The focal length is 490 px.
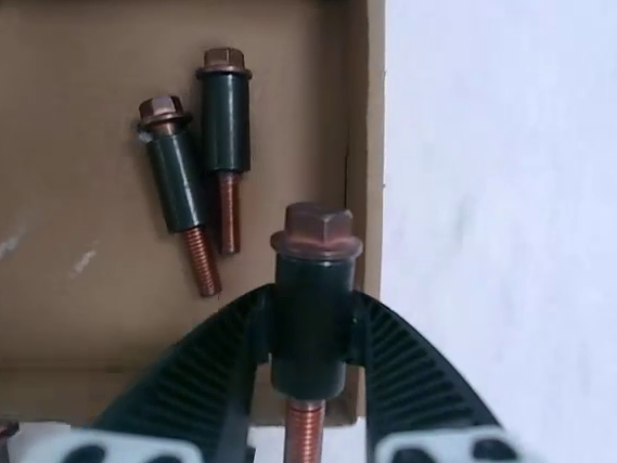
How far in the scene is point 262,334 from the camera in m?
0.122

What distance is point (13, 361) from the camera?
19.2cm

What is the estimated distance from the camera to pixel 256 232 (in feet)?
0.625

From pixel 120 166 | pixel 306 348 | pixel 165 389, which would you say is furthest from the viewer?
pixel 120 166

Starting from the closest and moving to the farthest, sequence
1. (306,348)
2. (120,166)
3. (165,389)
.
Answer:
(165,389)
(306,348)
(120,166)

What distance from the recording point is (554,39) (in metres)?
0.192

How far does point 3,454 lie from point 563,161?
246 millimetres

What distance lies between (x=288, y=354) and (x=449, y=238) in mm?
99

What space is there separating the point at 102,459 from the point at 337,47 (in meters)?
0.159

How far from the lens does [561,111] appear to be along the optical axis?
19.3 cm

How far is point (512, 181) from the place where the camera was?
0.636ft

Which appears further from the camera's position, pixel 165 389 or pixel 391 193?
pixel 391 193

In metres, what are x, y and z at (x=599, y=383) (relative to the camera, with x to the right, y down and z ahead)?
(0.118, 0.062, 0.197)

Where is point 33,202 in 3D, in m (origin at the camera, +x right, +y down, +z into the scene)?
(-0.105, -0.011, 0.190)

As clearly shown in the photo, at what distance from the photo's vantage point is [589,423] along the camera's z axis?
7.78 inches

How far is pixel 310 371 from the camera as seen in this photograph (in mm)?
121

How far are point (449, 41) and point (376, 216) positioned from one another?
0.088 metres

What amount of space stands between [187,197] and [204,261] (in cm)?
2.5

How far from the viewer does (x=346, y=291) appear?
4.71 inches

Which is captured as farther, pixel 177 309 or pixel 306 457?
pixel 177 309

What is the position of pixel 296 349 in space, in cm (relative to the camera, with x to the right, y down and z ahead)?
(-0.3, 2.9, 12.0)

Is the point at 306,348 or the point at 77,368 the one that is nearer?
the point at 306,348

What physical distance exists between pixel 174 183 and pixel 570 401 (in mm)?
178
